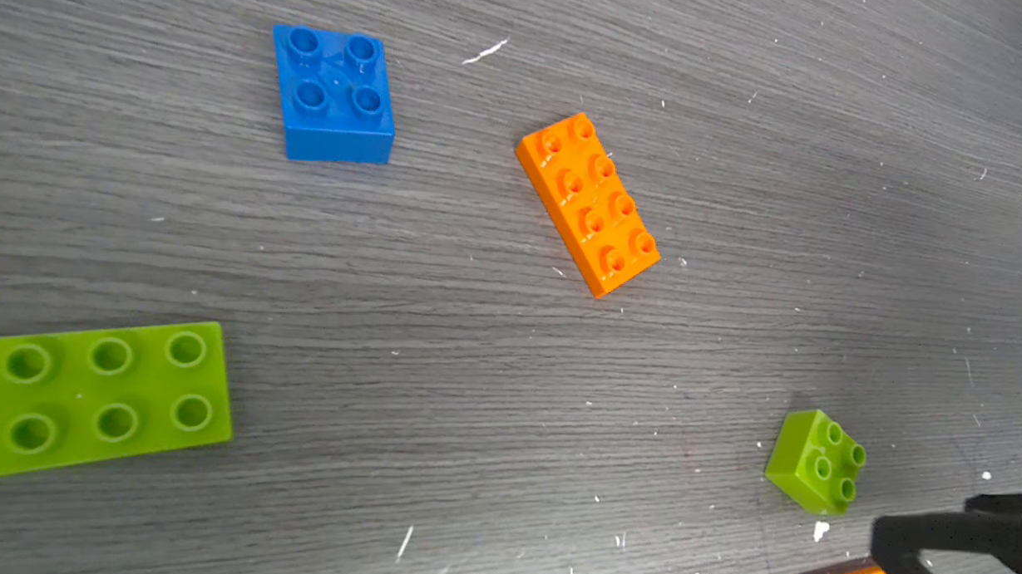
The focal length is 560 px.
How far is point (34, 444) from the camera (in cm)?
13.3
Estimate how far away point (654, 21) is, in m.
0.26
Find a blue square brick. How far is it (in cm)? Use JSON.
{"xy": [335, 95], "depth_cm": 17.1}
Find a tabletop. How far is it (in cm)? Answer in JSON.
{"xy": [806, 141], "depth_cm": 29.8}
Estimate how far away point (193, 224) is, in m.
0.17
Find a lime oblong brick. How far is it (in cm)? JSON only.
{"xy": [62, 404], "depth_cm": 13.8}
